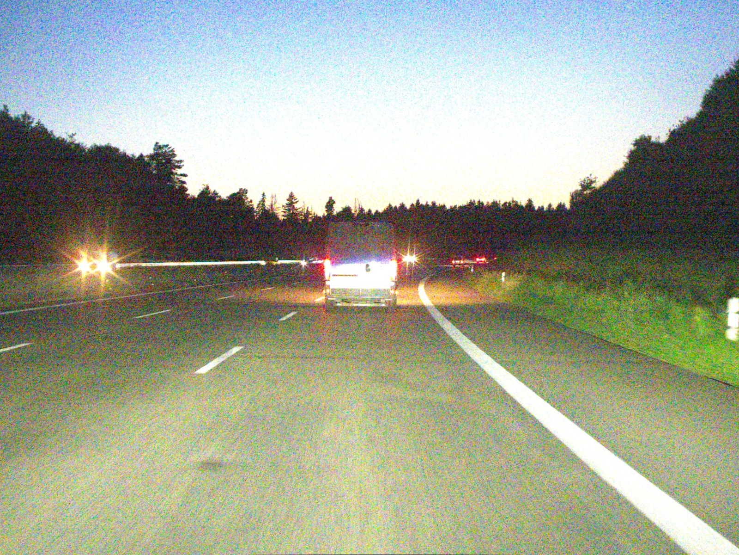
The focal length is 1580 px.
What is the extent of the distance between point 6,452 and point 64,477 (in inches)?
65.3

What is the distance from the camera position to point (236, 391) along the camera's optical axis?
60.2 ft

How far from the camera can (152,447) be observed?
12902 mm

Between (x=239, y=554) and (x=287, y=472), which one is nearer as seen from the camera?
(x=239, y=554)

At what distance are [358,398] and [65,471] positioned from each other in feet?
21.7

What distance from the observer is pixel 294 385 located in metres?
19.5

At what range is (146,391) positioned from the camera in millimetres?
18312

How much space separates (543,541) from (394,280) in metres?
33.5

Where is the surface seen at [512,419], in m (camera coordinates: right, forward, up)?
(1.42, 15.64, -1.39)

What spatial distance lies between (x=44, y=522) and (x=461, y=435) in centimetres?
565

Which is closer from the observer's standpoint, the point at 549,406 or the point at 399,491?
the point at 399,491

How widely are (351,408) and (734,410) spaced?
4.14 m

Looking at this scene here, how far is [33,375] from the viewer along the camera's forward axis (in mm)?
20156

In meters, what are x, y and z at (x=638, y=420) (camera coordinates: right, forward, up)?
(2.67, 15.72, -1.41)

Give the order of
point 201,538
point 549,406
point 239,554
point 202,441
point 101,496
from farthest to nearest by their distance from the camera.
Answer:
1. point 549,406
2. point 202,441
3. point 101,496
4. point 201,538
5. point 239,554

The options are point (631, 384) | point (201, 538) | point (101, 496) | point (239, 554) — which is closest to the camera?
point (239, 554)

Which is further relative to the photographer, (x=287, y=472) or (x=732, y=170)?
(x=732, y=170)

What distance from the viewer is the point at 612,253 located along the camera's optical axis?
67.0 metres

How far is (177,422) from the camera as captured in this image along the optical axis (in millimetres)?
14949

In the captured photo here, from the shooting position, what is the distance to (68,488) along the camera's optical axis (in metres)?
10.6

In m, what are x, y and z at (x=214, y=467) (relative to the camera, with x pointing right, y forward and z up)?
(-1.16, 11.83, -1.41)

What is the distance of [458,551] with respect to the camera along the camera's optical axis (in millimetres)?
8494

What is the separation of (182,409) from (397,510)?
667 centimetres
